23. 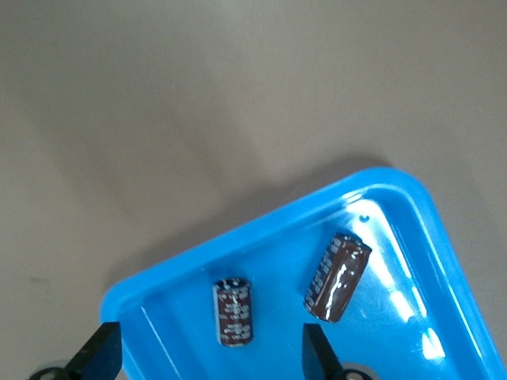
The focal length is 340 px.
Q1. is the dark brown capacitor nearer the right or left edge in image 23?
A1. right

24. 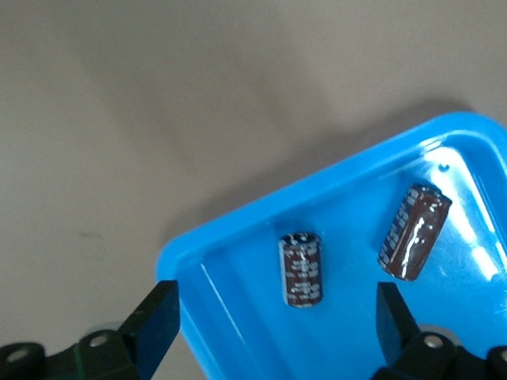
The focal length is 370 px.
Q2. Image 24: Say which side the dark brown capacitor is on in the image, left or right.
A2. right

